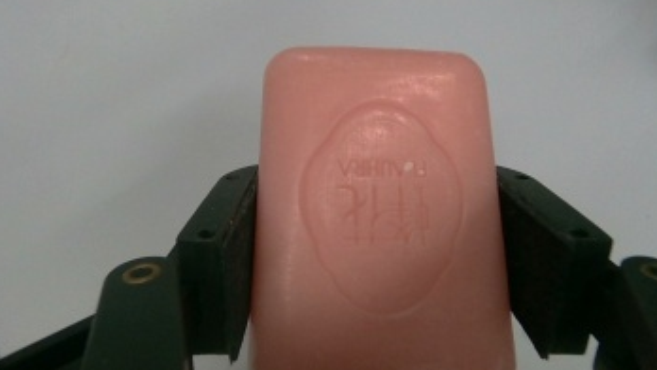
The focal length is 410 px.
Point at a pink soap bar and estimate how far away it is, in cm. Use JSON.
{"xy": [382, 323], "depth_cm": 6.7}
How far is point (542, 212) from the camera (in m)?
0.072
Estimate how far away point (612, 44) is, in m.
0.195
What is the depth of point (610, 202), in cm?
16.4
